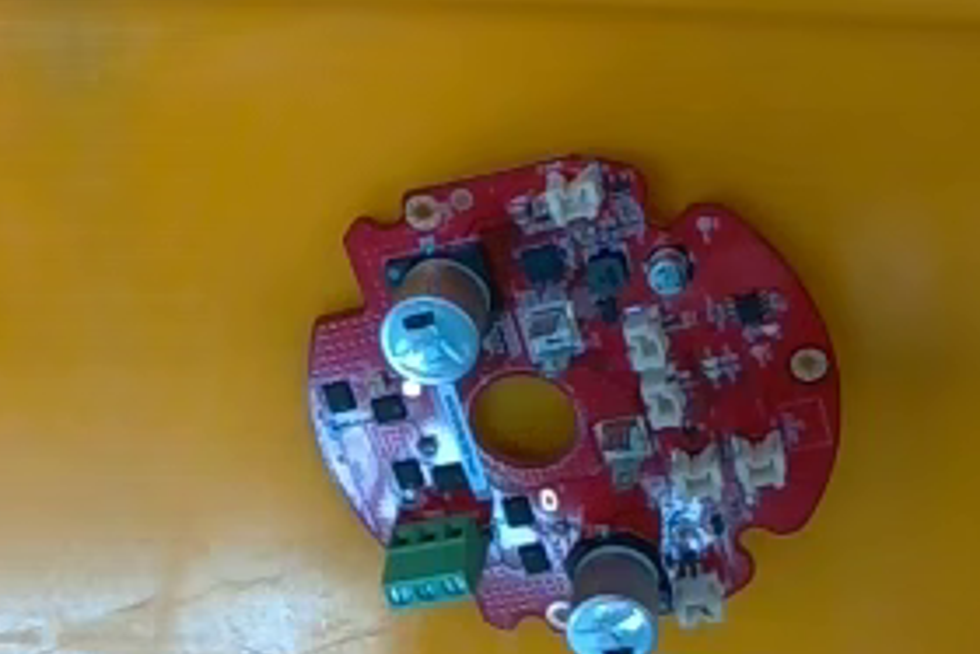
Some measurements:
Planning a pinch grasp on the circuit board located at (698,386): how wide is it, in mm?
91 mm
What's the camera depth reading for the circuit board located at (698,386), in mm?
233 mm
